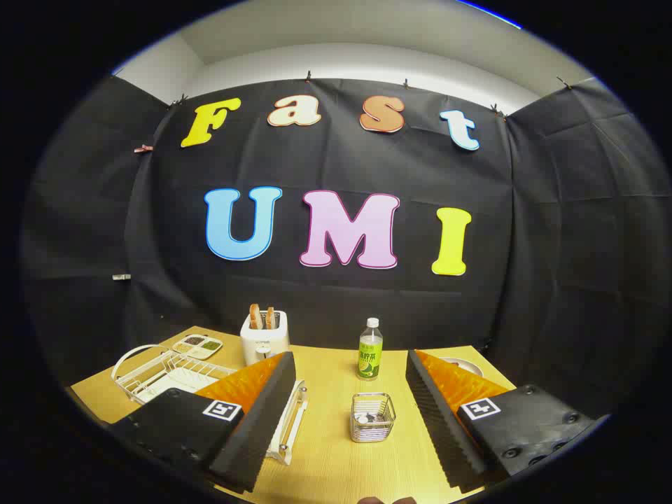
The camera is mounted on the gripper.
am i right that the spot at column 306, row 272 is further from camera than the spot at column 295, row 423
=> Yes
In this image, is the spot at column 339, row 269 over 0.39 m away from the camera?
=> Yes
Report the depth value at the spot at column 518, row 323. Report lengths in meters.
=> Around 0.718 m
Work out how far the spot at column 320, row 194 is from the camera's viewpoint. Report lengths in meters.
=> Around 0.782 m
